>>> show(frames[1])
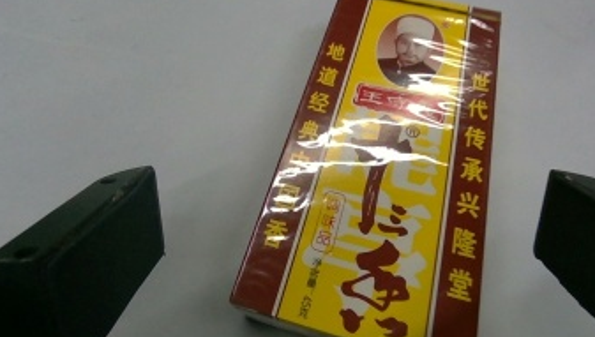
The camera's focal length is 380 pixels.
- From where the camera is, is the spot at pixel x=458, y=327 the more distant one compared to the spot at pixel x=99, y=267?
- yes
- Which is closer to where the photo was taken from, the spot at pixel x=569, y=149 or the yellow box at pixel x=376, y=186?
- the yellow box at pixel x=376, y=186
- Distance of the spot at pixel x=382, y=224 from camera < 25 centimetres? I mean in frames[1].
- yes
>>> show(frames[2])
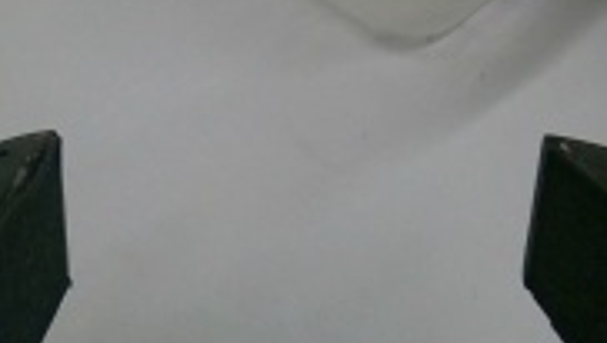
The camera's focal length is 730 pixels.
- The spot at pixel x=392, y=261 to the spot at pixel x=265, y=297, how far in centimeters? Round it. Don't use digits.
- four centimetres
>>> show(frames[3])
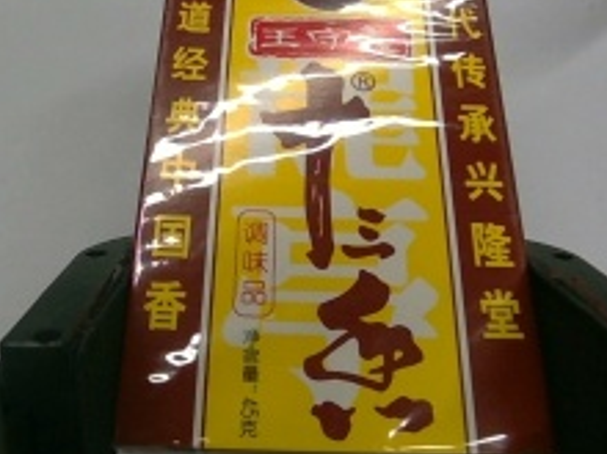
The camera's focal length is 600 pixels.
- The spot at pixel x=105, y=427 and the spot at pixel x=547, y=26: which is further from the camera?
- the spot at pixel x=547, y=26
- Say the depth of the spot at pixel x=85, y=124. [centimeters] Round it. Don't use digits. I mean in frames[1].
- fifteen centimetres
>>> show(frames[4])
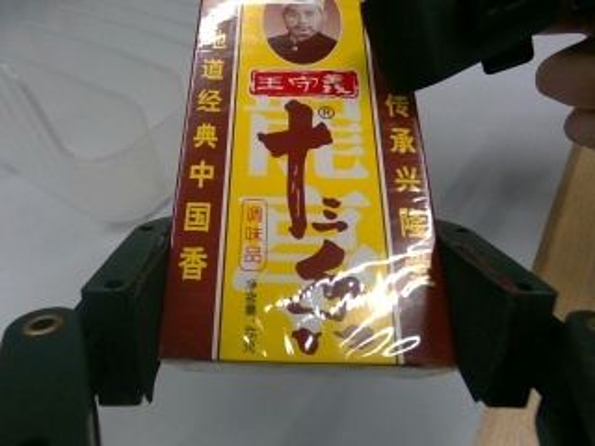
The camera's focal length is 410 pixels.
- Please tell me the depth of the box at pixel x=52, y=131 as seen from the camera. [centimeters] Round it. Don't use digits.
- fifteen centimetres
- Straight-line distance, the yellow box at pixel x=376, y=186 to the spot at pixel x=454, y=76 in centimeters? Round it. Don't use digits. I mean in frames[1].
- five centimetres
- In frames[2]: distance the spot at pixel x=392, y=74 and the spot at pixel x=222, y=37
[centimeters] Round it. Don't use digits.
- six centimetres
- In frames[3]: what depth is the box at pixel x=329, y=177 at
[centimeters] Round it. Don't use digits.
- nine centimetres
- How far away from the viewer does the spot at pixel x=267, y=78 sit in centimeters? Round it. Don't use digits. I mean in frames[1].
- fifteen centimetres
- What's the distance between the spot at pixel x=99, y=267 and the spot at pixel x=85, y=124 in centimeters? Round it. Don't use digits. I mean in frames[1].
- ten centimetres
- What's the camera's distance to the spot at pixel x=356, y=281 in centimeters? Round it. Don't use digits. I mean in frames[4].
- eight centimetres
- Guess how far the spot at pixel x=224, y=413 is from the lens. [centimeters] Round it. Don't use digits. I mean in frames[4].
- fifteen centimetres
